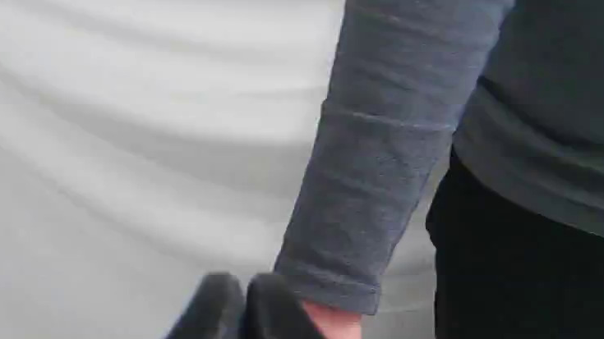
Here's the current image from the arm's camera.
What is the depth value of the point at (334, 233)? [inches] 15.3 in
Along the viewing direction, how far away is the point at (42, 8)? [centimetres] 112.2 cm
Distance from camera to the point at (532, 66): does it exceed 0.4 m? yes
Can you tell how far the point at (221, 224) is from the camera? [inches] 49.0 in
